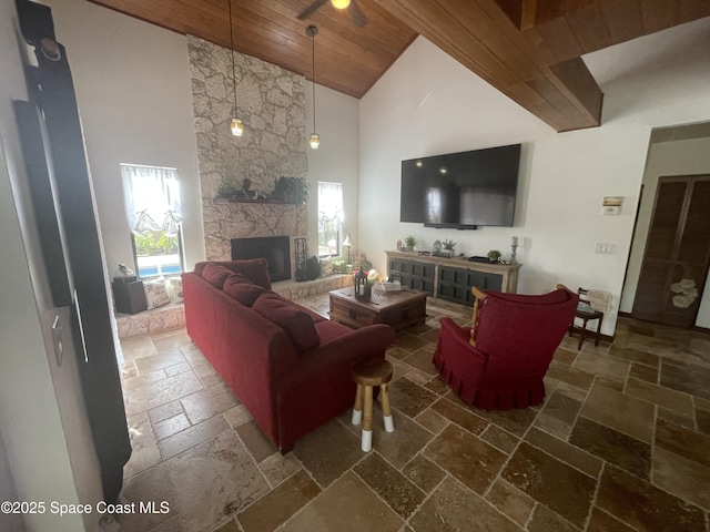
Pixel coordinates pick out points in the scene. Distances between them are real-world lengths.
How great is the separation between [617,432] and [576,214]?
2617 millimetres

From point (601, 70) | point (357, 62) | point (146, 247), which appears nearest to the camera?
point (601, 70)

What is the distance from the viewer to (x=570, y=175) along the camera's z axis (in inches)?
142

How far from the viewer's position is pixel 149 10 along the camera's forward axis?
11.3 feet

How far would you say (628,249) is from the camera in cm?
326

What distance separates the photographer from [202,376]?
268 centimetres

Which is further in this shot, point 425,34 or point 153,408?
point 153,408

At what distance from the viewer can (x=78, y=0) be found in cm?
317

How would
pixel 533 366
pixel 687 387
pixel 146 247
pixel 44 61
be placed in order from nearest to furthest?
1. pixel 44 61
2. pixel 533 366
3. pixel 687 387
4. pixel 146 247

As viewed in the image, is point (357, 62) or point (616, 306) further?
point (357, 62)

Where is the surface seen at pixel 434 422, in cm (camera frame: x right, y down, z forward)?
(59, 117, 210)

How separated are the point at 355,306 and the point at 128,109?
12.5 feet

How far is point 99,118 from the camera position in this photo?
339 cm

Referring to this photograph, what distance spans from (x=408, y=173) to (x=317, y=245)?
7.36 ft

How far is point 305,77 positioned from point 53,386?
571 cm

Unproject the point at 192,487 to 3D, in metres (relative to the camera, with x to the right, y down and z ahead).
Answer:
(-0.94, 1.27, 1.62)

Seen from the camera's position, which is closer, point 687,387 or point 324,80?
point 687,387

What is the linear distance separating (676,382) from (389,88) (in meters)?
5.73

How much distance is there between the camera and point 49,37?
3.72 ft

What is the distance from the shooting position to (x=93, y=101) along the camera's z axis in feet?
11.0

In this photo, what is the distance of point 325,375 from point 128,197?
367 cm

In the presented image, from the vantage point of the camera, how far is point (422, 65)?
4.82 meters

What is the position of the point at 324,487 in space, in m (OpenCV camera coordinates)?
(-0.18, 1.27, 1.61)
